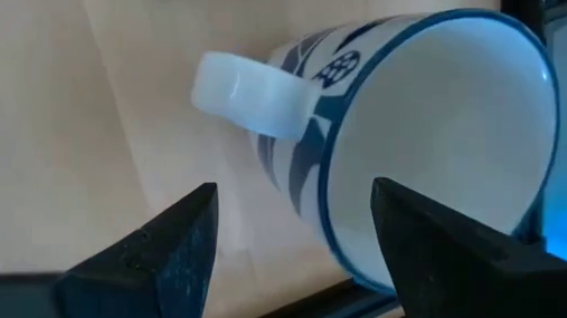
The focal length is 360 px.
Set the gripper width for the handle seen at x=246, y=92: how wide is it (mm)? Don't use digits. eighteen millimetres
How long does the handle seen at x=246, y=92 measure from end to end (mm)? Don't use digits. thirty-four millimetres
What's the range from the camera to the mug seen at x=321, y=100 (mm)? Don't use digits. ninety-nine millimetres
